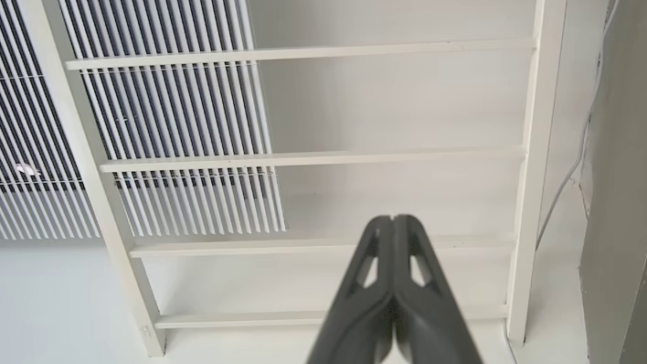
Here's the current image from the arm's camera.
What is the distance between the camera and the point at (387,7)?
0.941 metres

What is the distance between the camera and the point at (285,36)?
0.993 metres

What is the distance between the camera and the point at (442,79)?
0.978 metres

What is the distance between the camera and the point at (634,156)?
0.707 metres

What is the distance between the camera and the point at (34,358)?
1.133 metres

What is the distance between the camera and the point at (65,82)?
0.839 metres

